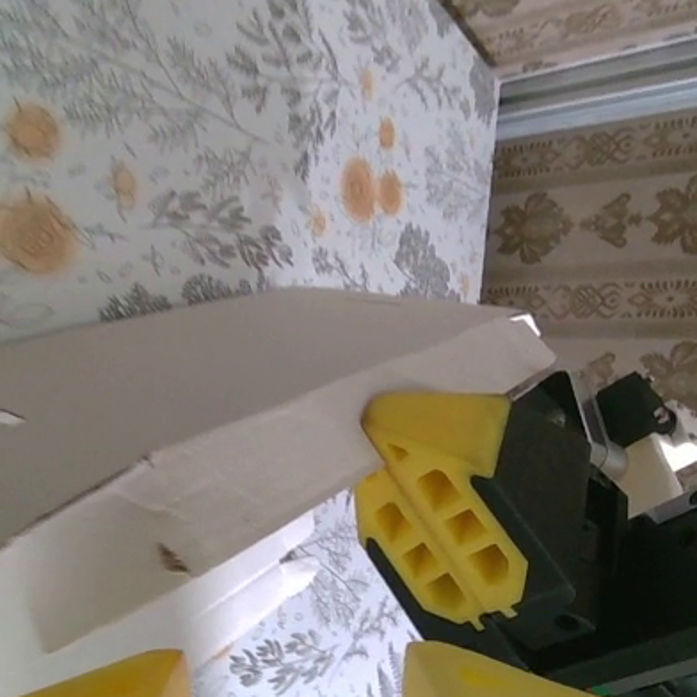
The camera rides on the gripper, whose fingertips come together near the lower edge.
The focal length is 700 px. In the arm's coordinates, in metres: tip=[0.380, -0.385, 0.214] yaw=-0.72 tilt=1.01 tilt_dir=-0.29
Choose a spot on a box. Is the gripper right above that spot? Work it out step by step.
Box: at (68, 461)
Where the gripper would land: (30, 597)
Gap right in the picture ≈ 0.017 m
Gap up in the picture ≈ 0.023 m
Picture right, in the arm's axes = (cos(yaw), sin(yaw)) = (cos(-0.72), sin(-0.72)) = (0.752, -0.659)
Picture up, in the arm's axes = (-sin(yaw), cos(yaw)) = (0.659, 0.752)
Move = gap right * picture right + gap up * picture up = 0.017 * (0.752, -0.659) + 0.023 * (0.659, 0.752) = (0.028, 0.006) m
New position = tip + move = (0.380, -0.385) + (0.028, 0.006) = (0.408, -0.379) m
Distance to move = sqrt(0.028^2 + 0.006^2) = 0.029 m
Lined up (within 0.02 m)? 0.029 >= 0.02, so no
